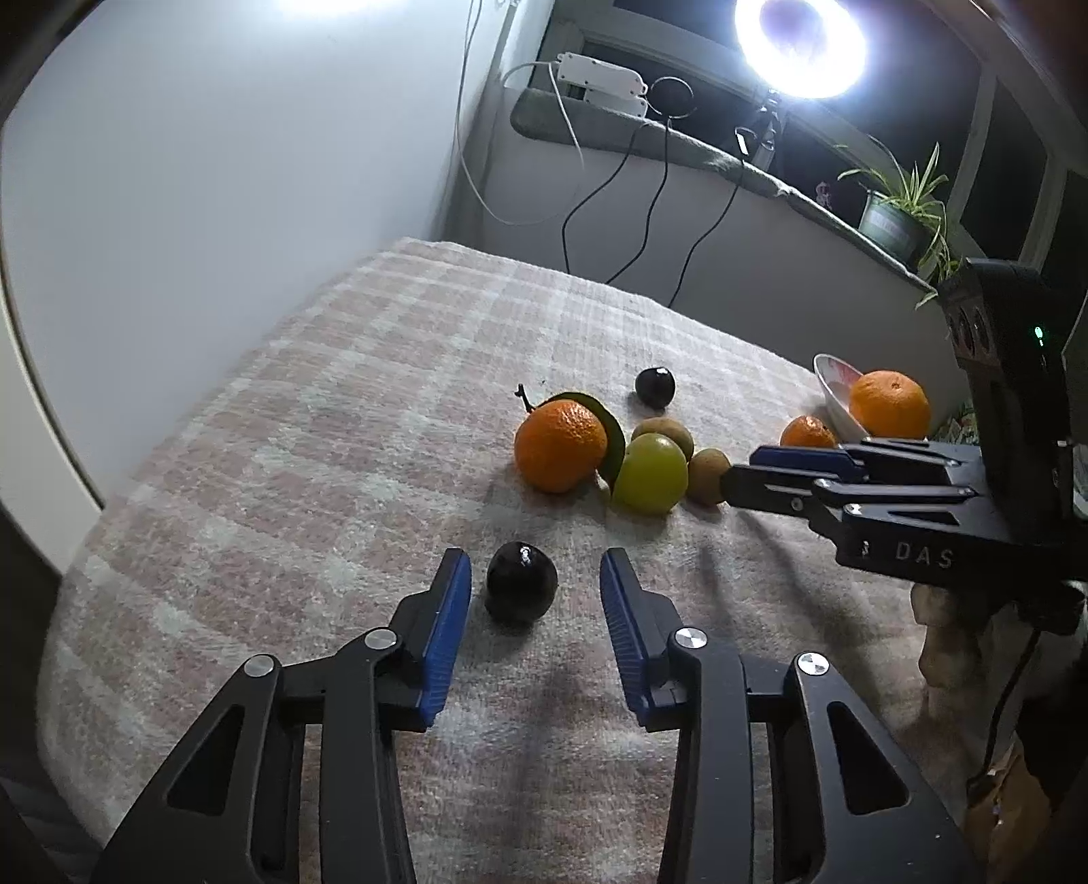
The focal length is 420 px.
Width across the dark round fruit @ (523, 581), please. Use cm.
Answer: approximately 2.1 cm
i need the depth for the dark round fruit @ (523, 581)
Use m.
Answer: approximately 0.119 m
